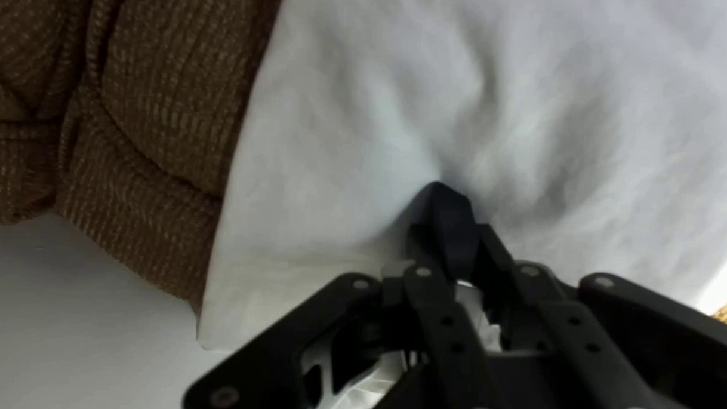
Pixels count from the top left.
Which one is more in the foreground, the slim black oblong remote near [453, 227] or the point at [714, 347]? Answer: The point at [714, 347]
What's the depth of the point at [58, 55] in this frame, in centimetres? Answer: 17.0 cm
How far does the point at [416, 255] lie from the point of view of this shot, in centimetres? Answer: 14.2 cm
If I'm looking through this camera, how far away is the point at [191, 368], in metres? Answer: 0.329 m
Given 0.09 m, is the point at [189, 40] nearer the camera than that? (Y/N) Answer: N
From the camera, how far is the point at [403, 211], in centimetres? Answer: 15.3 cm
